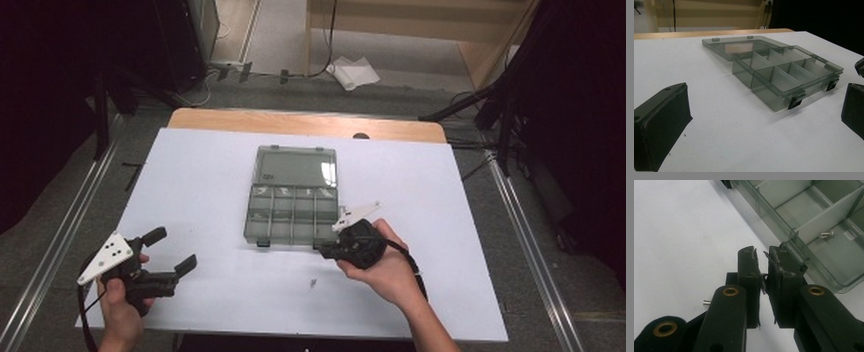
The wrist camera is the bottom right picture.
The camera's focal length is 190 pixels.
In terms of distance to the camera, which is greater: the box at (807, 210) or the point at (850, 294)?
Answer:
the box at (807, 210)
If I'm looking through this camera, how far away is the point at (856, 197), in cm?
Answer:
14.4 cm
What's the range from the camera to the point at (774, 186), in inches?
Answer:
6.2 in
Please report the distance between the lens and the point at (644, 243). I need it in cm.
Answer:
19.6 cm
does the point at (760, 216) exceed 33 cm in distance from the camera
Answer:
no
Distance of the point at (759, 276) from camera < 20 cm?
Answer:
yes
